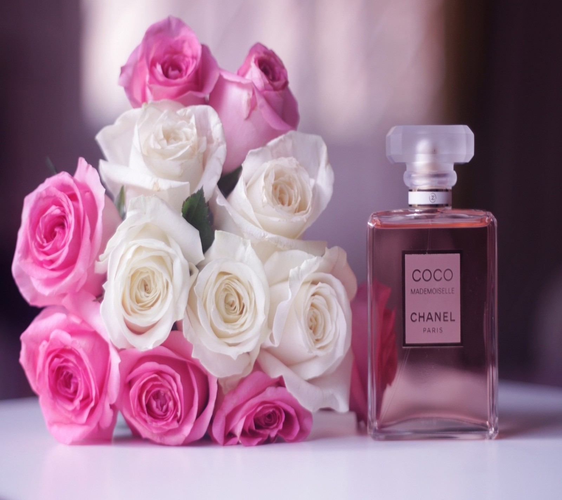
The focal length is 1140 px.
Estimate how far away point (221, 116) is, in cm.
47.2
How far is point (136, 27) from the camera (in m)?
0.597
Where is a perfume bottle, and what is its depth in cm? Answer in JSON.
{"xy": [432, 299], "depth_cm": 45.3}
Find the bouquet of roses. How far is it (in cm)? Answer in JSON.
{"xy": [188, 263], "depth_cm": 42.9}
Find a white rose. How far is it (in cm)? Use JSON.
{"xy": [311, 325], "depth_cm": 44.3}
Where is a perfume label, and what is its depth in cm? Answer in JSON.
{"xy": [431, 298], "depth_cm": 45.3}
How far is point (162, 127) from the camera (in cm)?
44.9
